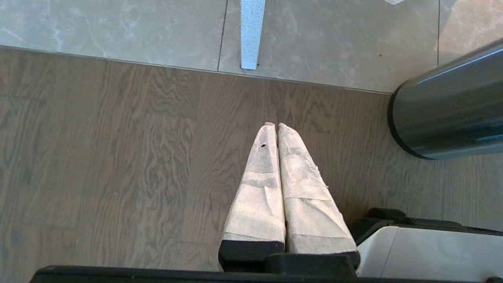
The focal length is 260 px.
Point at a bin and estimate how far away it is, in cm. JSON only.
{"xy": [452, 109], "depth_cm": 51.8}
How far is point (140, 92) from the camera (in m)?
0.673
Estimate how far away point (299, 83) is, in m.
0.695
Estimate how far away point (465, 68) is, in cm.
48.9
